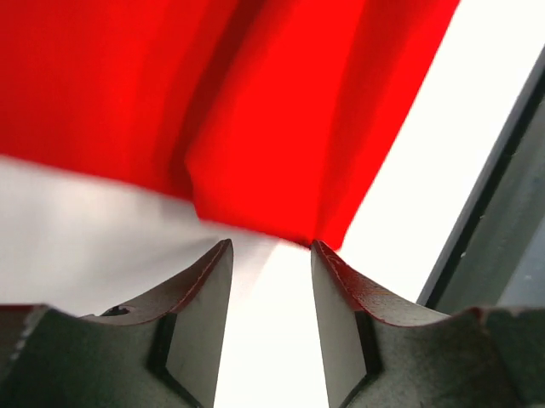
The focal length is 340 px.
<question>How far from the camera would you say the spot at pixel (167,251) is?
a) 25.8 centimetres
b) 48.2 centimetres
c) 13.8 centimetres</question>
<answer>c</answer>
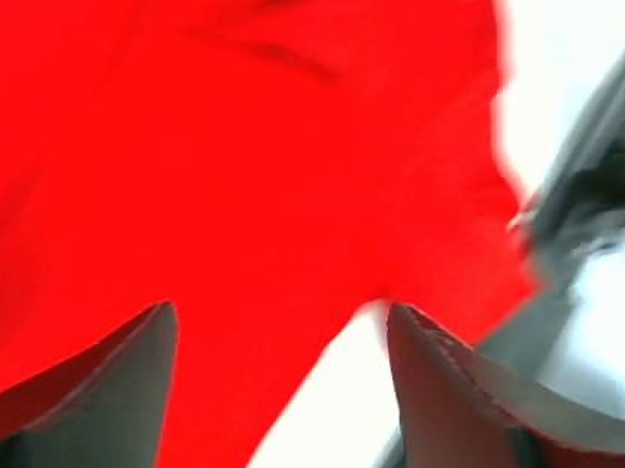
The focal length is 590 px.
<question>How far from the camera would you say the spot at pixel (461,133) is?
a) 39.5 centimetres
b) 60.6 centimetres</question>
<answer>a</answer>
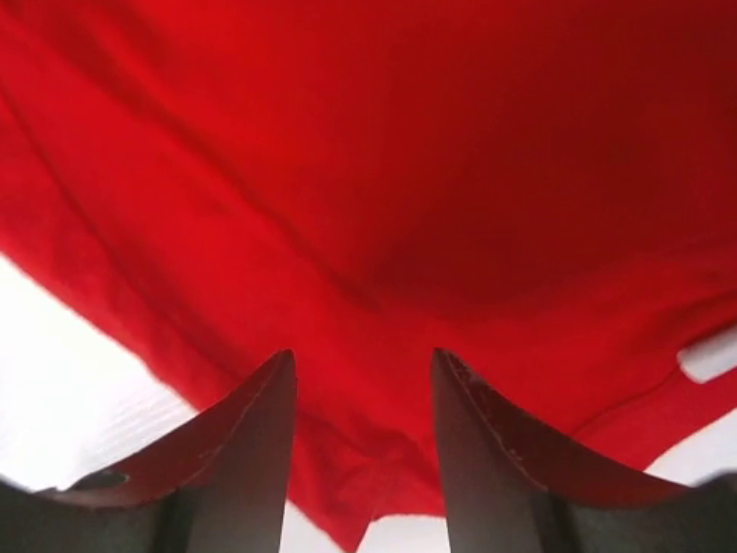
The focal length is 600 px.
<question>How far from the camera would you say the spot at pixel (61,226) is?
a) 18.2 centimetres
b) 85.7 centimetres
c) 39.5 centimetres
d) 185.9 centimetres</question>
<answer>a</answer>
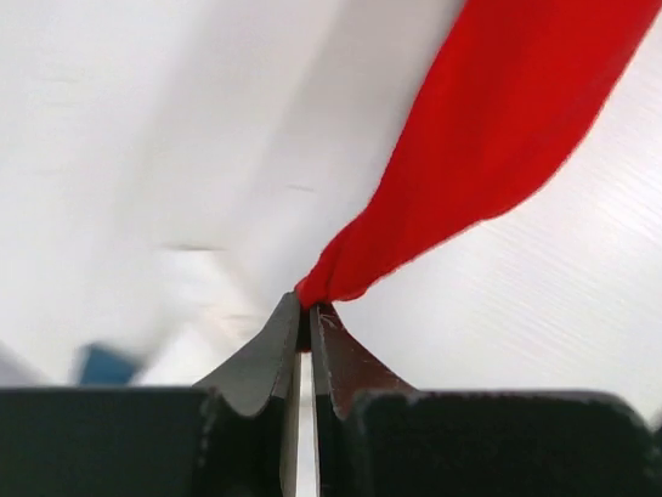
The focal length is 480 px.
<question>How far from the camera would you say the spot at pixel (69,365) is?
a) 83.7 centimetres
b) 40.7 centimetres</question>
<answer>b</answer>
